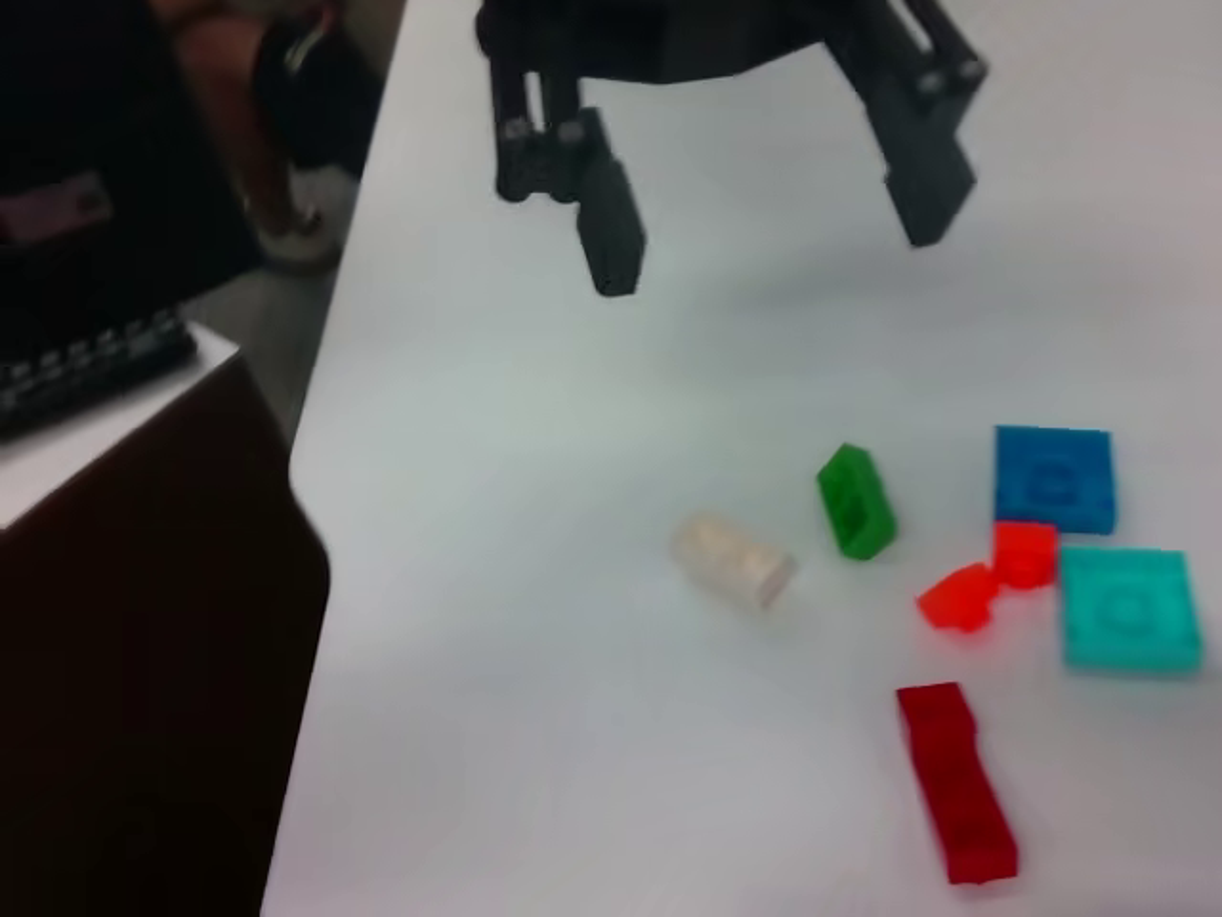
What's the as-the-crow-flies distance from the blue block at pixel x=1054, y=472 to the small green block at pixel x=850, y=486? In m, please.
0.057
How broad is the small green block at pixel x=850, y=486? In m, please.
0.019
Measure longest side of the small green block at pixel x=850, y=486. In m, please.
0.033
